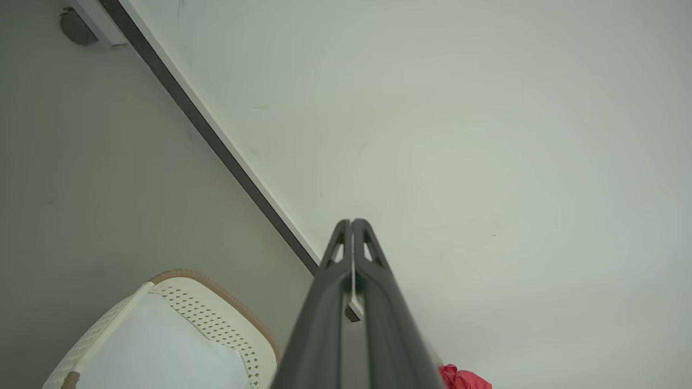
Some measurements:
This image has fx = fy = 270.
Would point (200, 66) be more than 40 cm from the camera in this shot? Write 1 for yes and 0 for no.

1

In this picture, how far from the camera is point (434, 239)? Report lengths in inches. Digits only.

30.8

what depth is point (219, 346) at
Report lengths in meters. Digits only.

0.485

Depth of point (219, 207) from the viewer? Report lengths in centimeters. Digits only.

66.9

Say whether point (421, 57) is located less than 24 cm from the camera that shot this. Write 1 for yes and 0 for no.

0

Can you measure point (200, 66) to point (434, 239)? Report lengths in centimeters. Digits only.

76.4

